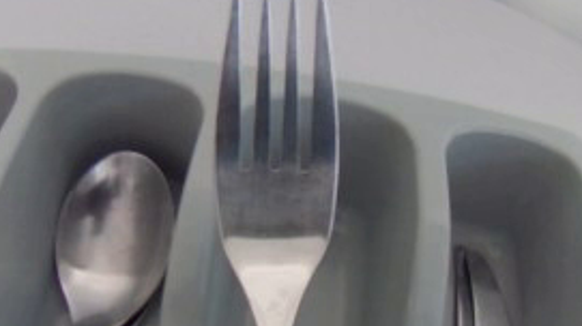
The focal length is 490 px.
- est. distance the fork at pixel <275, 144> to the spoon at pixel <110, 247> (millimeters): 84
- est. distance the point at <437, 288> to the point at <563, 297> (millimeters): 56
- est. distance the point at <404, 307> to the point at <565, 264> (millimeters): 67
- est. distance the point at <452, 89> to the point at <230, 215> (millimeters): 196
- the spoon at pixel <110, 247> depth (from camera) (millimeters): 151
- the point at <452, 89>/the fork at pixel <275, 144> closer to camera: fork at pixel <275, 144>
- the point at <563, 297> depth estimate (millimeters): 143
